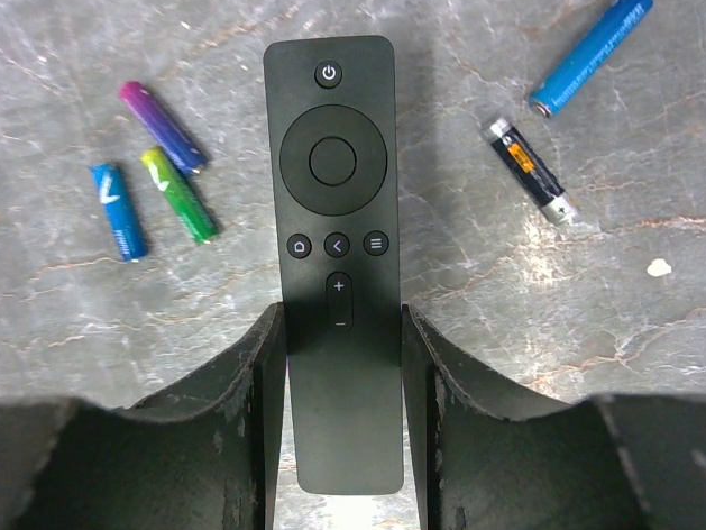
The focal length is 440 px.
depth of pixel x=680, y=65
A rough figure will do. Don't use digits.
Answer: One hundred forty-one millimetres
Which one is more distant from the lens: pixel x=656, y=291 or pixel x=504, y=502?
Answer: Pixel x=656, y=291
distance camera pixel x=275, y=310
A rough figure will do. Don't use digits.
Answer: One hundred forty-one millimetres
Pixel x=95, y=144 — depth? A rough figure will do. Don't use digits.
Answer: One hundred eighty-nine millimetres
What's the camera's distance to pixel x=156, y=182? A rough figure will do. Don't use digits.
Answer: One hundred seventy-seven millimetres
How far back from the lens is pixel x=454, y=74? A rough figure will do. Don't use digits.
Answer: One hundred fifty-five millimetres
